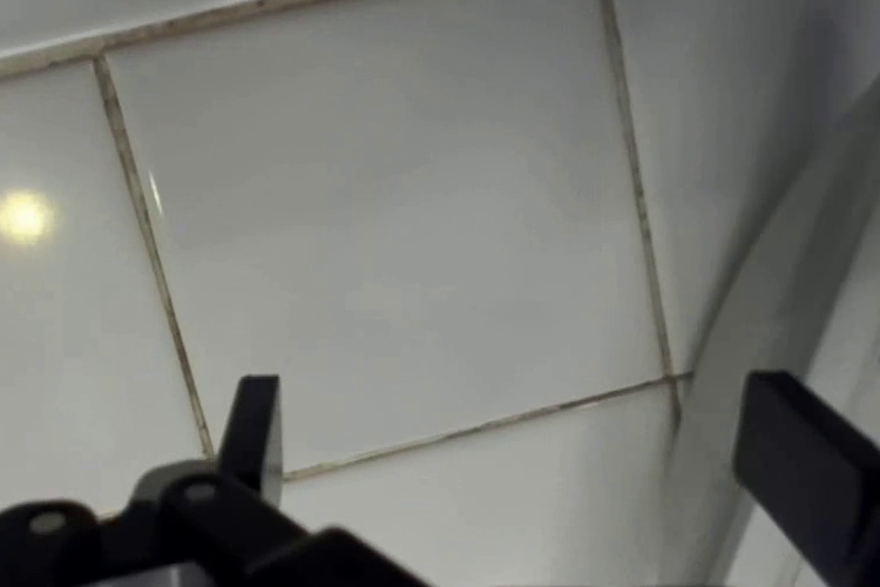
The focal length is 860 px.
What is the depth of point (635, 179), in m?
0.20
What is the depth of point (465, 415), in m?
0.21
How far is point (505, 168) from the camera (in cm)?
19.8
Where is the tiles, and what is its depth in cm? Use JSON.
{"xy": [392, 208], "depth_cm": 19.8}
